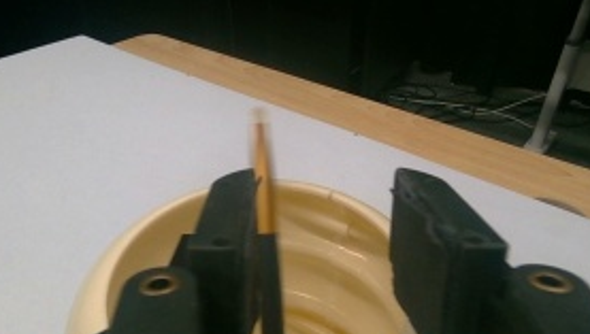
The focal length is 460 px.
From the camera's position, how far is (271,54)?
5.558 ft

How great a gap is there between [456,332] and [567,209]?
31.6 cm

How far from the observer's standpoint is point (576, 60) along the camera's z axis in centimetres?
143.2

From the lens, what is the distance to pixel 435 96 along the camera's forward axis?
6.491 feet

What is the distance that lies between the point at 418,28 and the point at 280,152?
1.775 metres

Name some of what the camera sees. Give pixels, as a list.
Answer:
- pencil (267,243)

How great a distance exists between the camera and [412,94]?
1.982 meters

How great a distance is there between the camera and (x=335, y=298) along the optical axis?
18.1cm

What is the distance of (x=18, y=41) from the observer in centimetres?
100.1

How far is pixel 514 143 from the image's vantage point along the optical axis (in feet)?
5.538

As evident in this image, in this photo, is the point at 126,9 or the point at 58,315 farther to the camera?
the point at 126,9

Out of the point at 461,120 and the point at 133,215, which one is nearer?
the point at 133,215

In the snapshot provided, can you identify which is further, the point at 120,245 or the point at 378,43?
the point at 378,43

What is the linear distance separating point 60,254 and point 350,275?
0.597ft

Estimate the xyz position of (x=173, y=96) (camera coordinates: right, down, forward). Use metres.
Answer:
(-0.114, -0.066, 0.433)

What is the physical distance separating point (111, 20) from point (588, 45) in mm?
1415

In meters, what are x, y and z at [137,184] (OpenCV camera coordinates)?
(-0.110, 0.012, 0.321)

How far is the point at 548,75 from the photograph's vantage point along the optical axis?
184.9 centimetres
